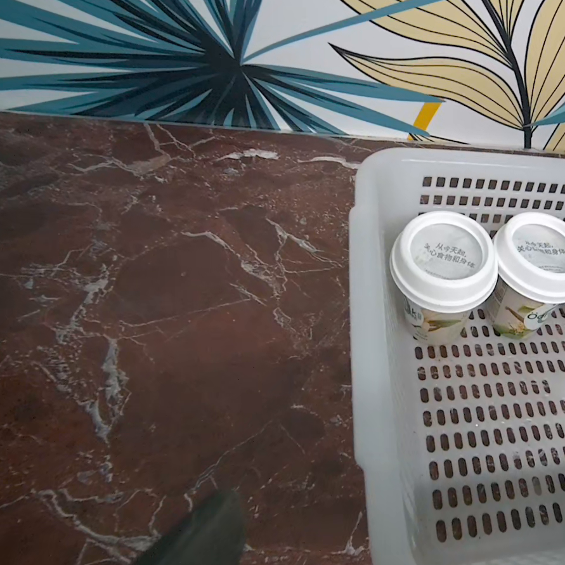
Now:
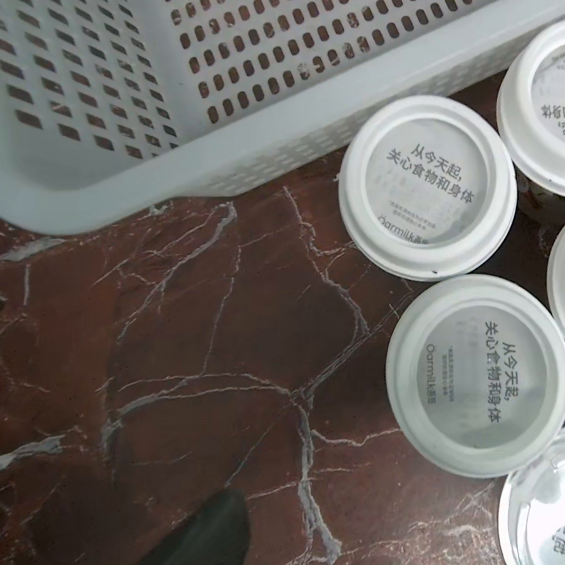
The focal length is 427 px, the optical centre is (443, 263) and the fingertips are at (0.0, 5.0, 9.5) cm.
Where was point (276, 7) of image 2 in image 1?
[501, 396]
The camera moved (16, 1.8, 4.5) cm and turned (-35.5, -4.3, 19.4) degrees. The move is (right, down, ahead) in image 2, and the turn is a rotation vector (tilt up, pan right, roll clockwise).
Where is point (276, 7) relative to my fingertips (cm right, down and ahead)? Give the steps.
Same point in image 1: (501, 396)
Lens distortion: small
Without the rotation = (501, 396) rotated by (35.5, 4.3, -19.4) degrees = (532, 93)
Shift in x = 532 − 276 = 256 px
Pixels from centre = 532 − 443 = 89 px
Depth = (focal length × move right − pixels from centre × move ahead) ÷ shift = (427 × 16 − 89 × 4.5) ÷ 256 = (6832 − 400.5) ÷ 256 = 6431.5 ÷ 256 = 25.1 cm
Right of the camera ≈ -9.9 cm
Down from the camera ≈ -14.1 cm
From the fingertips = (right, down, depth) − fingertips = (-9.9, -14.1, 25.1) − (0.0, 5.0, 9.5) = (-9.9, -19.1, 15.6) cm
Between the fingers? no
